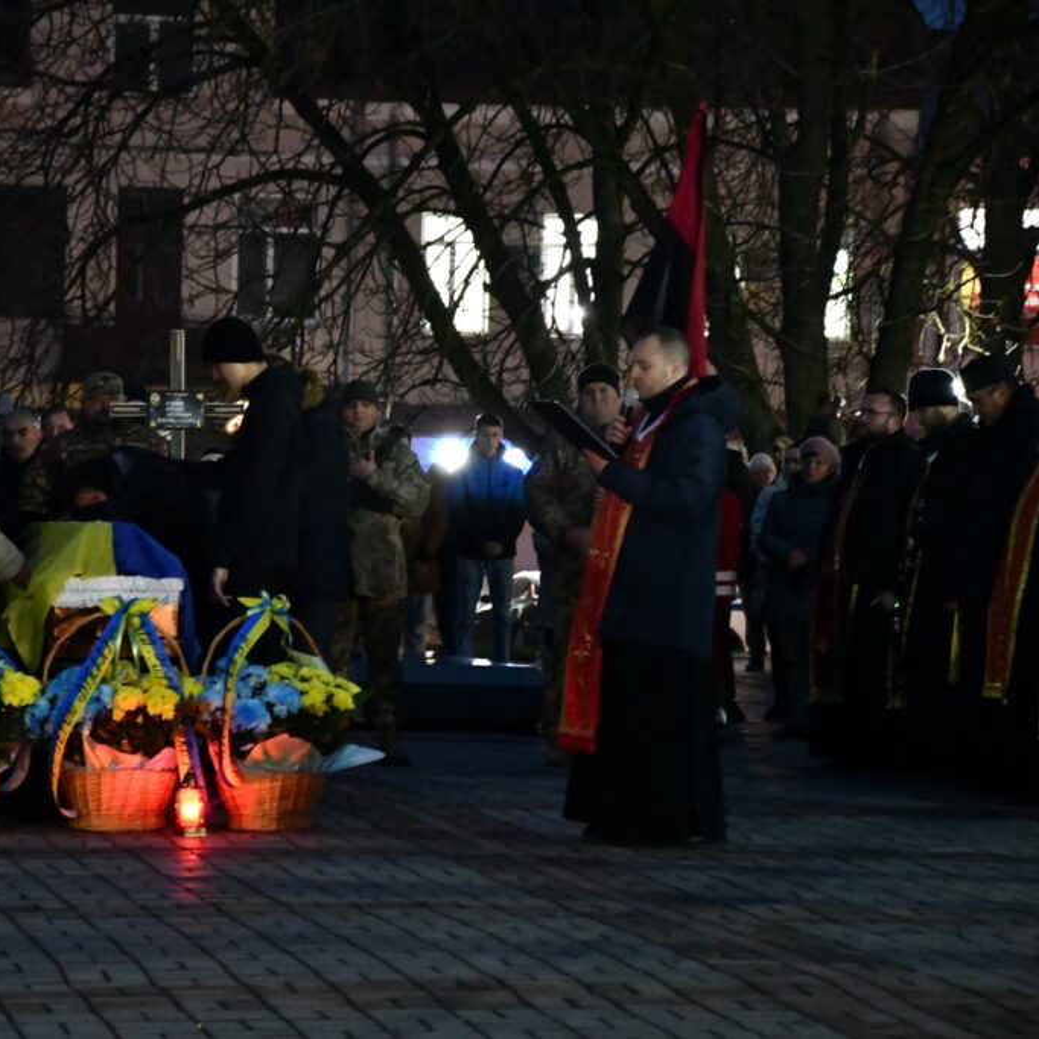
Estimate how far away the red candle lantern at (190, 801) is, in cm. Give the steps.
Opposite edges: (190, 774), (190, 837)
Physical span ≈ 23.0 cm
Apparent span = 837 - 774 = 63 px
Focal length ≈ 3160 px
Distance from the camera = focal length * physical span / apparent span = 3160 * 23.0 / 63 = 1153.7 cm
